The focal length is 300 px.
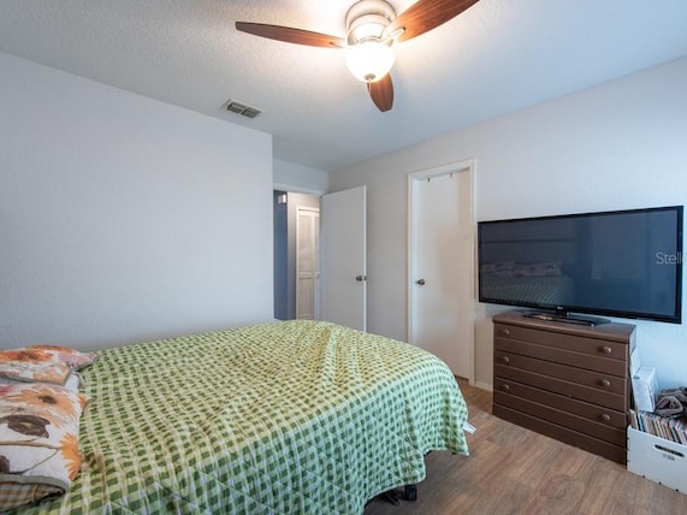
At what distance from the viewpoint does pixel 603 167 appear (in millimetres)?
2063

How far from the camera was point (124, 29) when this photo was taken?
5.10 feet

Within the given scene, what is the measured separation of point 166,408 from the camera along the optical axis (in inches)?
41.4

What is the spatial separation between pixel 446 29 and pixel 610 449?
2476 millimetres

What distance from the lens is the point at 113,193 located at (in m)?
2.10

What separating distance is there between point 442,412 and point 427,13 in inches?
69.5

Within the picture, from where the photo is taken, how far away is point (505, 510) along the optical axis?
4.60 feet

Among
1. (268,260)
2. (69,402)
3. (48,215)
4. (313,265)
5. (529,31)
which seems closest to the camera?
(69,402)

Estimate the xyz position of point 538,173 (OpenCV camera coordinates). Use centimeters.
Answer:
(150, -64, 235)

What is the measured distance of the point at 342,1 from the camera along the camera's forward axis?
4.45 feet

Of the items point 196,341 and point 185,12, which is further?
point 196,341

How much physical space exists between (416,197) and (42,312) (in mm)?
3099

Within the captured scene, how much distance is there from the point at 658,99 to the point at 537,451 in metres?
2.27

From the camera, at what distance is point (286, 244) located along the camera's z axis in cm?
492

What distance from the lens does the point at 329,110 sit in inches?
94.1

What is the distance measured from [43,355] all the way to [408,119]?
107 inches

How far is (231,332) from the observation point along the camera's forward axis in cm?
204

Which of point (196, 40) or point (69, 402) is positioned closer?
point (69, 402)

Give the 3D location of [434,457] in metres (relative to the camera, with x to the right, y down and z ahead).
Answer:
(0.53, 1.16, 1.76)

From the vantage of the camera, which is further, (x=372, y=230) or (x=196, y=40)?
(x=372, y=230)

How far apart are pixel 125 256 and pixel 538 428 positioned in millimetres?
3064

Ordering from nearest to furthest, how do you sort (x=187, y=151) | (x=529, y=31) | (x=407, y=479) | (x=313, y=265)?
(x=407, y=479) → (x=529, y=31) → (x=187, y=151) → (x=313, y=265)

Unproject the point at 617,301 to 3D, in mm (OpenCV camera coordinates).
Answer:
(1655, 265, 1844)
